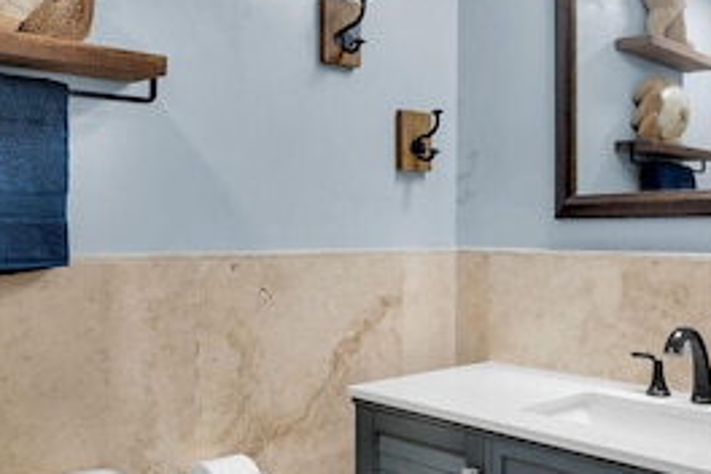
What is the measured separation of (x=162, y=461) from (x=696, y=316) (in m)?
1.18

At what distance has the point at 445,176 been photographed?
2.29 meters

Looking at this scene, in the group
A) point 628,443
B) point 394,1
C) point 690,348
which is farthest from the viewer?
point 394,1

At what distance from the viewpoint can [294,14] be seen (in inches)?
76.1

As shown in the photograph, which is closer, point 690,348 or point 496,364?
point 690,348

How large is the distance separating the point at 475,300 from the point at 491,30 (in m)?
0.74

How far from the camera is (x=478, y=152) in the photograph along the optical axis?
2267 mm

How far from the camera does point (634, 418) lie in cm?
177

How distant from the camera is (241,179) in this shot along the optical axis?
6.02 ft

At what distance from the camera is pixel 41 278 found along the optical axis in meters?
1.53

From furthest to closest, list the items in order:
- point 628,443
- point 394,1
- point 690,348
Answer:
point 394,1 > point 690,348 > point 628,443

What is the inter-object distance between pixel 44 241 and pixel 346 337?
0.83 m

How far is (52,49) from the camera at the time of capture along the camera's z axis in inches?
54.9

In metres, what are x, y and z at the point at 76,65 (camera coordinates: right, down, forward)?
(-0.49, -0.30, 1.44)

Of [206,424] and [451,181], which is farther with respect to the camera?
[451,181]

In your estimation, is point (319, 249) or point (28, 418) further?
point (319, 249)

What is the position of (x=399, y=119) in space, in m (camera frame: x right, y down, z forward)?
(0.12, -0.31, 2.15)

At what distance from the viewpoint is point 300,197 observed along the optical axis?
1.95m

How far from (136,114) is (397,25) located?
0.81m

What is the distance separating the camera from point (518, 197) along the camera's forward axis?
7.12ft

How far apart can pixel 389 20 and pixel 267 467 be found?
1161 mm

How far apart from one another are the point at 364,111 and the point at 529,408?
842mm

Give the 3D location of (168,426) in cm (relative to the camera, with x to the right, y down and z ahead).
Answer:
(-39, 39, 171)
